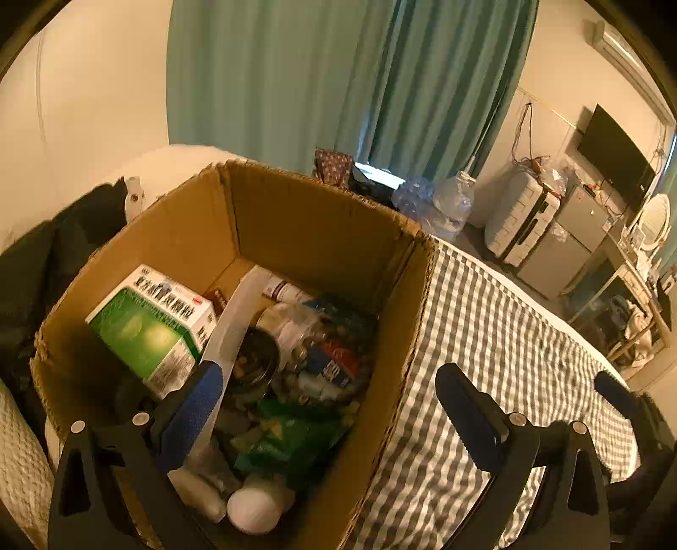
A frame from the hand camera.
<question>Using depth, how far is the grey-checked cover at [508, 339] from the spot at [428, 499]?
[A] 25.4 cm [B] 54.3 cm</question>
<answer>A</answer>
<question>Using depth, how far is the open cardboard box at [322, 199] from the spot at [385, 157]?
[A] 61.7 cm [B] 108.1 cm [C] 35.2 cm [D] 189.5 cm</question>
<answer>D</answer>
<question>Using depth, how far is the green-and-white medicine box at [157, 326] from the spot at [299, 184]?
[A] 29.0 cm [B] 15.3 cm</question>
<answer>B</answer>
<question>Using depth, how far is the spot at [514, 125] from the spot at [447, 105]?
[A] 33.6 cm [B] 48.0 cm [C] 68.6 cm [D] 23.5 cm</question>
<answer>B</answer>
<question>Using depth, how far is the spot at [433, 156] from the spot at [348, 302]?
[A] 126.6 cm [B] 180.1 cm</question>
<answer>B</answer>
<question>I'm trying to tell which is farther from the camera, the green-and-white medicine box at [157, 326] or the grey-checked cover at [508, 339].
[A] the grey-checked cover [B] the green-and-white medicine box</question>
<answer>A</answer>
